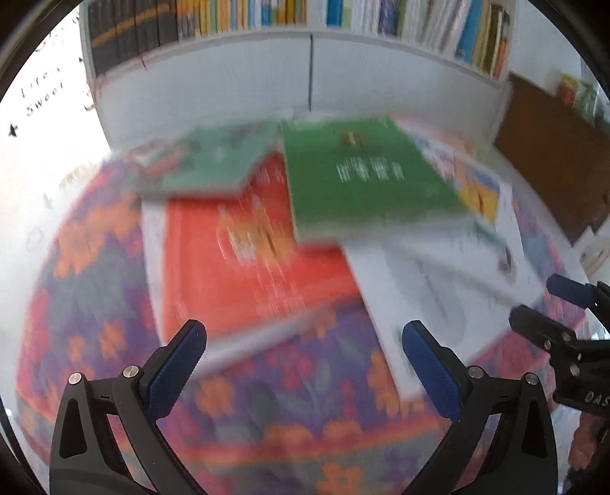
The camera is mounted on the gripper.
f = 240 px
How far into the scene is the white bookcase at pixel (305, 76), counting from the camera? 35.1 centimetres.
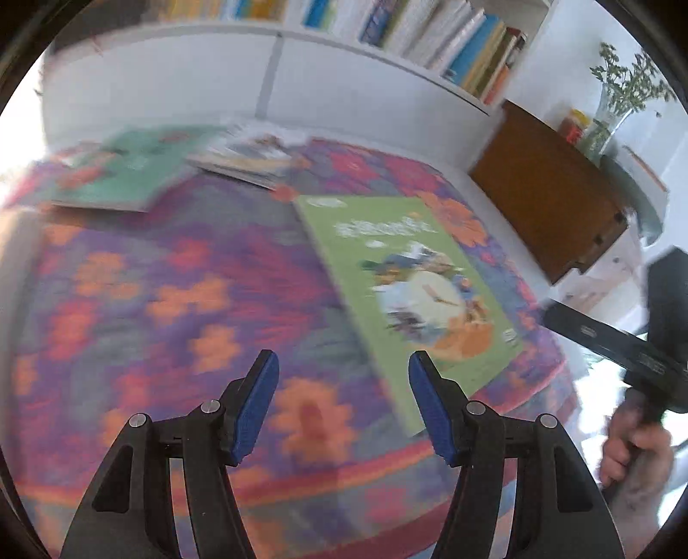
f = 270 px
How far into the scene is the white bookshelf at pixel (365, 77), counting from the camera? 36.4 centimetres.
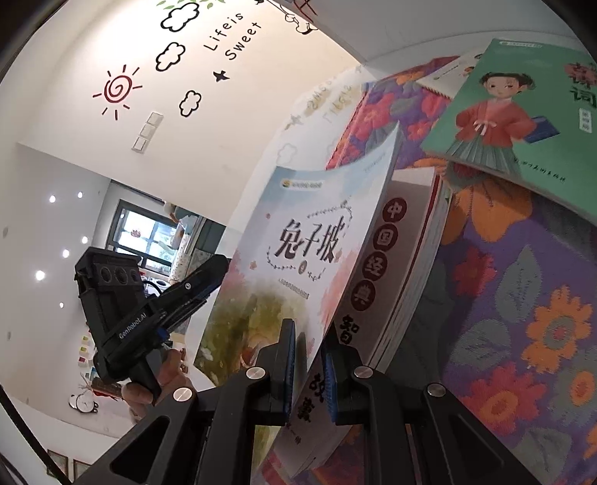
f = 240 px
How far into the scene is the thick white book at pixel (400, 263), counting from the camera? 11.5 centimetres.
